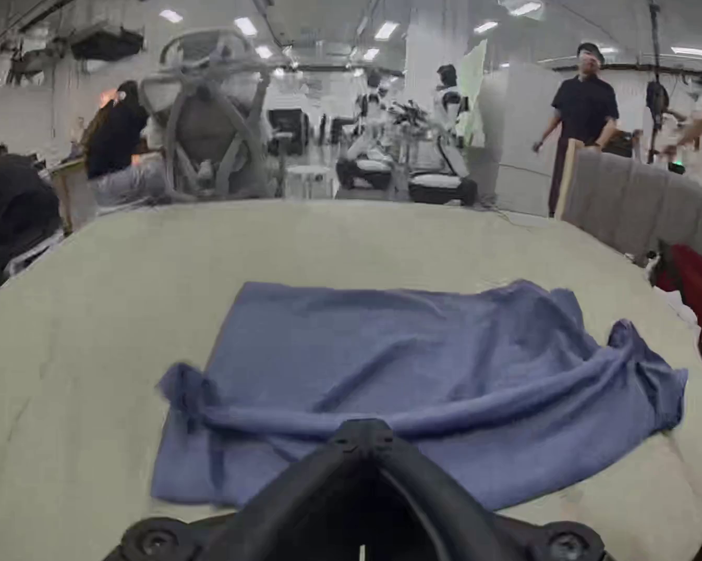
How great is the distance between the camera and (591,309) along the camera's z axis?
1.461 feet

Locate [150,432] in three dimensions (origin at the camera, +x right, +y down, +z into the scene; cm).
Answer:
(-18.5, 13.5, 20.7)

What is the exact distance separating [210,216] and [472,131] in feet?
11.17

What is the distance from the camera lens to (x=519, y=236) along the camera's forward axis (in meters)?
0.79

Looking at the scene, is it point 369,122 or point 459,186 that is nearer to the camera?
point 459,186

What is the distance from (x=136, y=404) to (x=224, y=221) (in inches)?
22.73

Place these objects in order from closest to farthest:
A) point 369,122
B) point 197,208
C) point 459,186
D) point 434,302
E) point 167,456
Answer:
point 167,456 → point 434,302 → point 197,208 → point 459,186 → point 369,122

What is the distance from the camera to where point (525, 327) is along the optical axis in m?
0.36

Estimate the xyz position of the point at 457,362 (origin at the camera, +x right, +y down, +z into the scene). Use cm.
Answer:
(11.8, 9.0, 30.8)

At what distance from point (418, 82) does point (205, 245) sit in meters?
5.80

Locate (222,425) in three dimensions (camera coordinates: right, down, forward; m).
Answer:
(-0.107, 0.119, 0.213)

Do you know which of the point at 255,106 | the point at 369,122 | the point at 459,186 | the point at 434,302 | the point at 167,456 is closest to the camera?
the point at 167,456

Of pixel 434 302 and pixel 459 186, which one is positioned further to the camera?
pixel 459 186

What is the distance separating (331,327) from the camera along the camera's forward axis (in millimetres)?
363

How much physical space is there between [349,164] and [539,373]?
3544mm

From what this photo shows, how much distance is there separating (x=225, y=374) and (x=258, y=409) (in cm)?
6.6

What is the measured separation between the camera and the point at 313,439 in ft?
0.71

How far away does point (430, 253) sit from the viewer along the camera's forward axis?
60.7 cm

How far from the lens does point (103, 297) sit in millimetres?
386

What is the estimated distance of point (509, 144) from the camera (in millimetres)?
2630

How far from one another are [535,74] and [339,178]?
258.7 cm

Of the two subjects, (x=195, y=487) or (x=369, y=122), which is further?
(x=369, y=122)

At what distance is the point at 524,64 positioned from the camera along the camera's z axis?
216.3cm
